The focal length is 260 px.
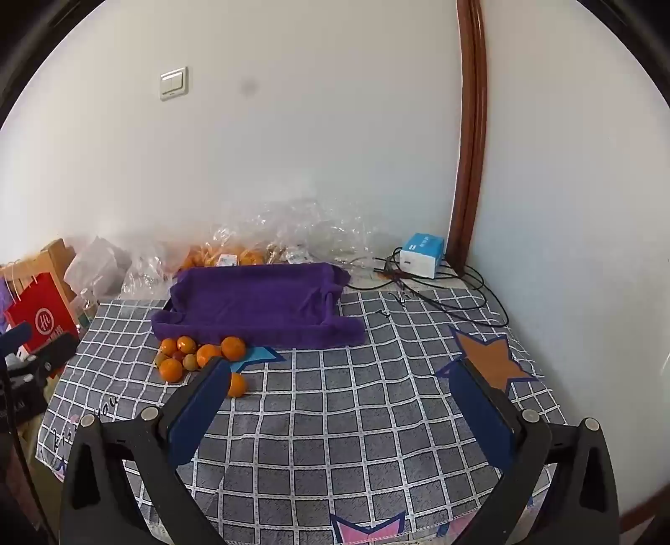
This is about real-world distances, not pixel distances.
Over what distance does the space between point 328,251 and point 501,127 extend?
1.793ft

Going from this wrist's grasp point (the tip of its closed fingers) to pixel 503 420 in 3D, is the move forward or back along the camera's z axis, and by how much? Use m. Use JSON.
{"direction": "back", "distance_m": 0.066}

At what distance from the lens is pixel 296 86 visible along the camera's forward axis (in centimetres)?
48.9

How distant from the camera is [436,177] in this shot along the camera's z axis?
64.1 centimetres

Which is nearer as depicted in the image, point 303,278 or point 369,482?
point 369,482

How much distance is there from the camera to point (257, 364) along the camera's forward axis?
0.370 meters

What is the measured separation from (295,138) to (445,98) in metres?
0.420

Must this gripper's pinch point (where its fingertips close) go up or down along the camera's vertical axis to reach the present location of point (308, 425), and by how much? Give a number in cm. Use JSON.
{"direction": "down", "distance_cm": 13.8}

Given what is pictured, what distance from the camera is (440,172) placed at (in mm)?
635

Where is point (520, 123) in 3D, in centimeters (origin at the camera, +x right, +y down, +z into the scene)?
(39.6, -35.5, 37.6)

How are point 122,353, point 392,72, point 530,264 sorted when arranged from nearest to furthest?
1. point 122,353
2. point 530,264
3. point 392,72

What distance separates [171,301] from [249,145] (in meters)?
0.417

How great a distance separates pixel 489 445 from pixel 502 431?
10mm

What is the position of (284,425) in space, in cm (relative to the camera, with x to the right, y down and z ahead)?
(-7.0, 17.5, 28.3)

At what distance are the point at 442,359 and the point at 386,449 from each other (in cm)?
17.7

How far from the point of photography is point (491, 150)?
0.513 metres

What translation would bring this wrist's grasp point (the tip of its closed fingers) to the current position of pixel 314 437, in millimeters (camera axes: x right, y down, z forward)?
(-32, 147, 144)

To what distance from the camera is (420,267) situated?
58.4 cm

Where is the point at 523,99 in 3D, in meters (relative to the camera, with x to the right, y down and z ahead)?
(0.398, -0.402, 0.341)

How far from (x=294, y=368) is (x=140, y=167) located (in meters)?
0.713

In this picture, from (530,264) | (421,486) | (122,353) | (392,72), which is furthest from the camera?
(392,72)

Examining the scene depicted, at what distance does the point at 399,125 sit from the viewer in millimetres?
563

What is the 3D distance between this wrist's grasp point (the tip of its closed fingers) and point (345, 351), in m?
0.278

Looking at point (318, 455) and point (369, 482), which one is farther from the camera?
point (318, 455)

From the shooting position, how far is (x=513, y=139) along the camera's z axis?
418 mm

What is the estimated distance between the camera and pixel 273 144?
565 mm

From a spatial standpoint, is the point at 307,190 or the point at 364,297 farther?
the point at 307,190
